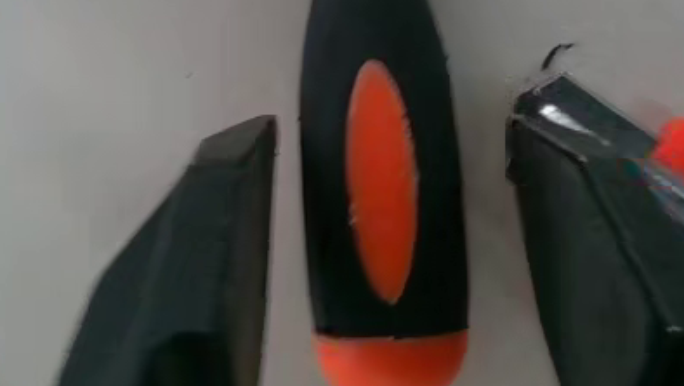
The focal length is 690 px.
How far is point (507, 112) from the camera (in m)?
0.110
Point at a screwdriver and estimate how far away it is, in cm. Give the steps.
Pixel: (379, 141)
Edge pixels: (304, 49), (440, 40)
Size in pixels = √((440 − 304)² + (49 − 40)²) = 136 px
Physical size ≈ 2.0 cm
Depth = focal length × physical size ÷ size in pixels = 690 × 2.0 ÷ 136 = 10.1 cm
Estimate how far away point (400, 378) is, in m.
0.097
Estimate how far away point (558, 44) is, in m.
0.112
